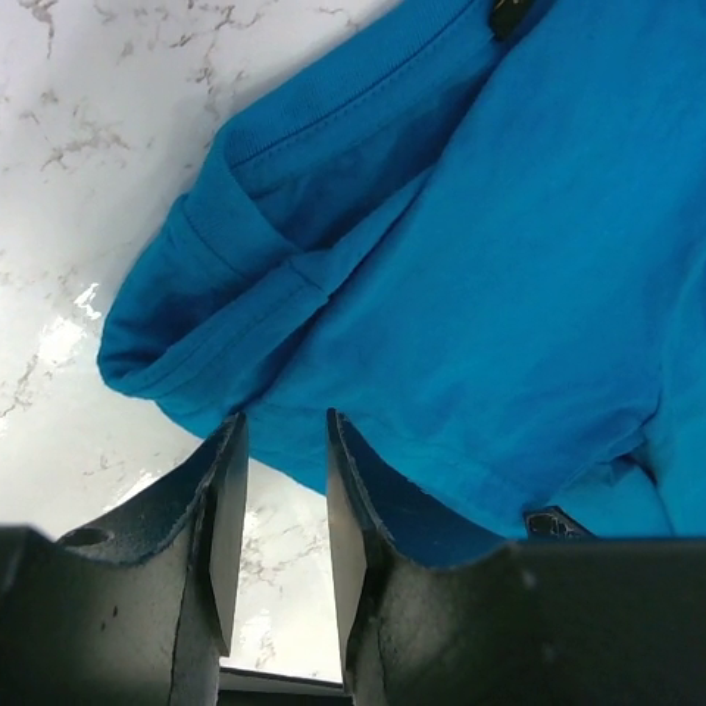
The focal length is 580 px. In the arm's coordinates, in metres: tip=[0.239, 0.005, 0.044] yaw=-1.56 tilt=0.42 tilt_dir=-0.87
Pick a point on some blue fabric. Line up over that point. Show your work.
Blue fabric: at (465, 241)
Where the gripper would land: (264, 391)
Offset right in the image ≈ 0.064 m
Offset up in the image ≈ 0.032 m
Image right, in the arm's axes = (cos(yaw), sin(yaw)) = (cos(-1.56), sin(-1.56)) = (0.011, -1.000)
Image up, in the arm's axes = (-sin(yaw), cos(yaw)) = (1.000, 0.011)
Move = offset right × image right + offset up × image up = 0.064 × (0.011, -1.000) + 0.032 × (1.000, 0.011) = (0.033, -0.064) m
New position = tip + move = (0.239, 0.005) + (0.033, -0.064) = (0.272, -0.059) m
Distance to move = √(0.033² + (-0.064)²) = 0.072 m
Lined up before the move (within 0.02 m)? 0.072 ≥ 0.02, so no
